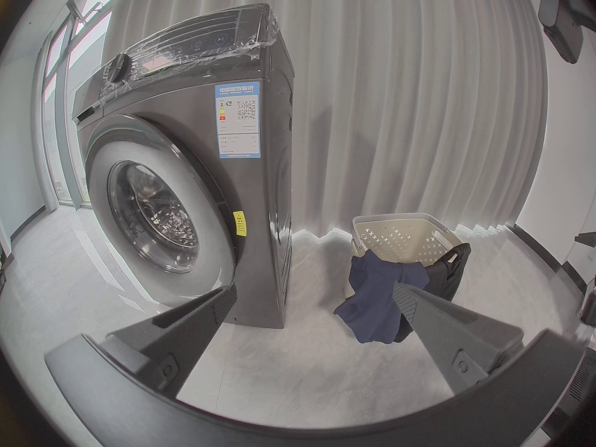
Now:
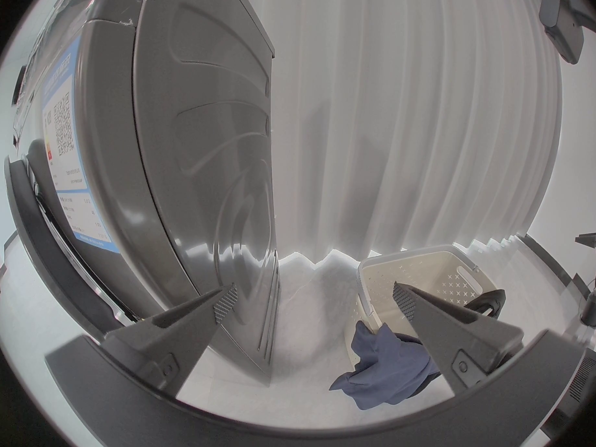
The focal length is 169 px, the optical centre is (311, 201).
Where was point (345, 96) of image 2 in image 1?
[343, 103]
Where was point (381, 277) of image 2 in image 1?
[371, 233]
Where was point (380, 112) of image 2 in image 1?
[370, 115]
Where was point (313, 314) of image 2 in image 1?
[318, 275]
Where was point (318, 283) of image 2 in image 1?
[322, 252]
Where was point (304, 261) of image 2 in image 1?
[310, 236]
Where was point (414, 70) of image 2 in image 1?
[398, 81]
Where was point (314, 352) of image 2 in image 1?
[319, 302]
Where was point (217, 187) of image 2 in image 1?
[279, 150]
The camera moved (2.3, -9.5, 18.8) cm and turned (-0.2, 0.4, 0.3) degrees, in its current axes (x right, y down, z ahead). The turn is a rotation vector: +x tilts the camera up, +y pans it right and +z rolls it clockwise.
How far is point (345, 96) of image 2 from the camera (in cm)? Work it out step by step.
Same point in image 1: (343, 103)
Lens distortion: too large to triangulate
Estimated depth ~ 51.6 cm
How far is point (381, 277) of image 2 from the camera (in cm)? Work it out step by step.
Same point in image 1: (371, 233)
Lens distortion: too large to triangulate
Estimated depth ~ 45.1 cm
